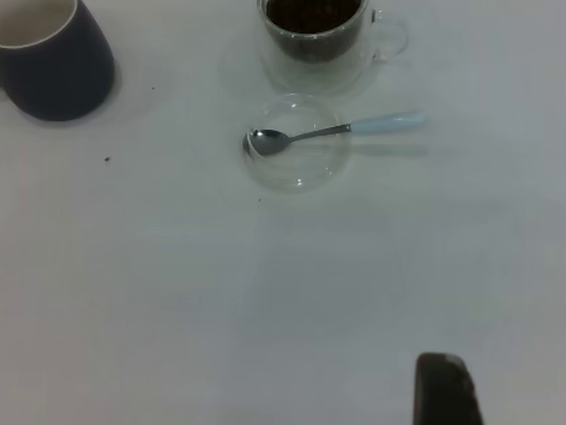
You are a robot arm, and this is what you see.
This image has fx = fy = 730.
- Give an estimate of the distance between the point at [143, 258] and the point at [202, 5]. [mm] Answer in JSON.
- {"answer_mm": 261}
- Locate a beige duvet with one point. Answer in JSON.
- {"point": null}
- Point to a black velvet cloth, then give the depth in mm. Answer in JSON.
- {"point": null, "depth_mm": null}
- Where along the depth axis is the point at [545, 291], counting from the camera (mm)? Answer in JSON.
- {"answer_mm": 496}
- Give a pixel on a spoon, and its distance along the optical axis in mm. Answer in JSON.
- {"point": [338, 131], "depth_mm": 583}
